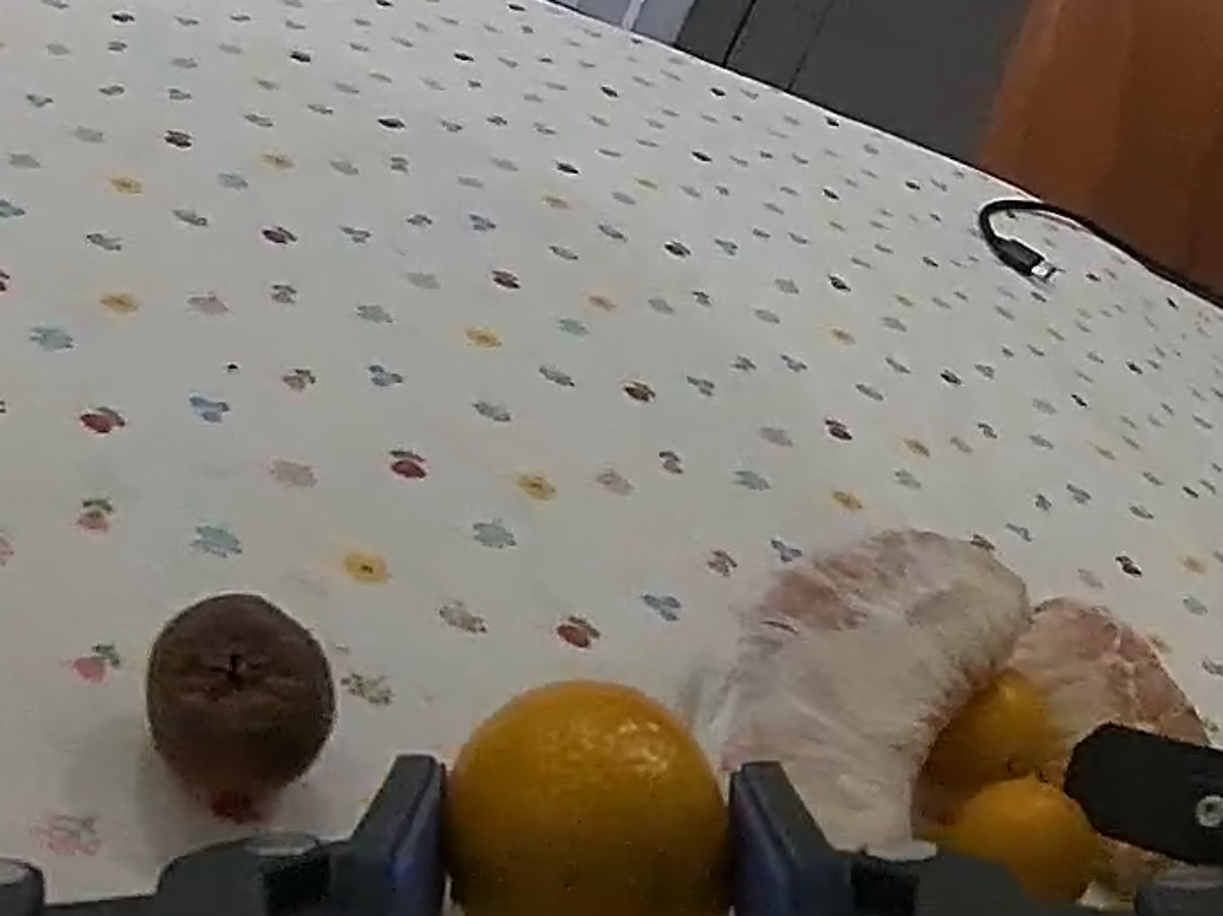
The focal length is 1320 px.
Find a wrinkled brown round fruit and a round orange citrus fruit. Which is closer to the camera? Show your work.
Wrinkled brown round fruit: at (238, 702), depth ≈ 15.6 cm
Round orange citrus fruit: at (585, 837), depth ≈ 13.1 cm
Comparison: 13.1 < 15.6
Closer: round orange citrus fruit
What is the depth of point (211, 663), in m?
0.157
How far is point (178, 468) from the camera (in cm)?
21.2
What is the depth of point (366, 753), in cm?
18.1
